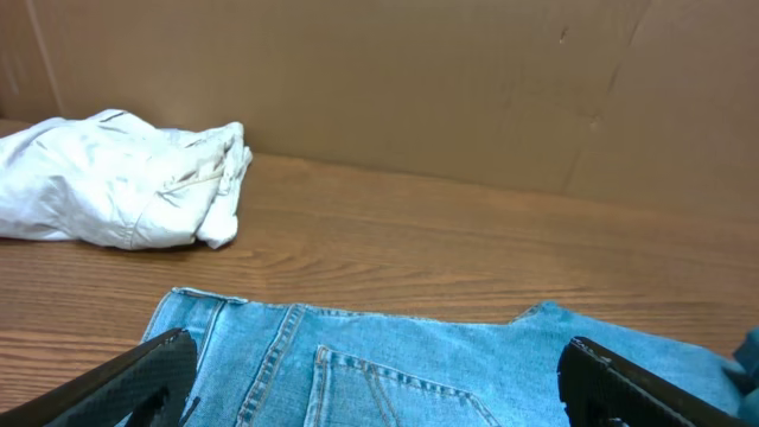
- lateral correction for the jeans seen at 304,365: left
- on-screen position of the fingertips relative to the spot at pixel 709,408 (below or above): above
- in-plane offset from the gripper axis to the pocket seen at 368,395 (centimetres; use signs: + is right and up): (-0.9, -14.9)
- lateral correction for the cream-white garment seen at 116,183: left
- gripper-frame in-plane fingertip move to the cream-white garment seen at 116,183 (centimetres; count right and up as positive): (-25.1, -6.0)
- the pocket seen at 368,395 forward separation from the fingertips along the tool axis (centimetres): 10.7
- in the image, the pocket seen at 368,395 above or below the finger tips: below
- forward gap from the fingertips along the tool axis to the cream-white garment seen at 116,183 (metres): 0.265
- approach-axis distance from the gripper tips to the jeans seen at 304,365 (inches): 4.9
